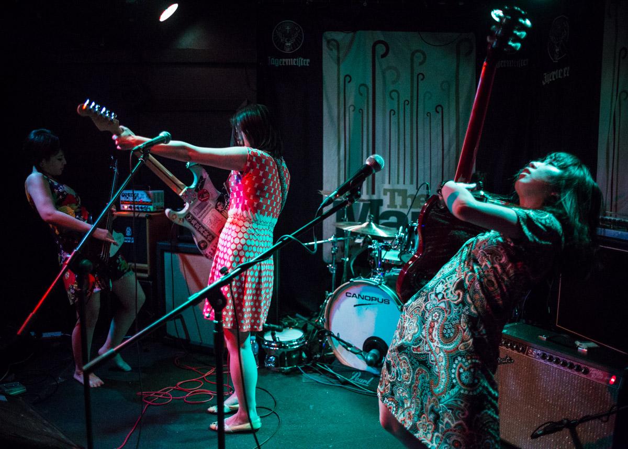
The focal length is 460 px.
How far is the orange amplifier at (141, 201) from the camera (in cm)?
418.0
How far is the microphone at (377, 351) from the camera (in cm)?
354.7
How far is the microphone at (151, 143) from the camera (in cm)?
189.4
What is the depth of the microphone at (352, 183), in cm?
170.5
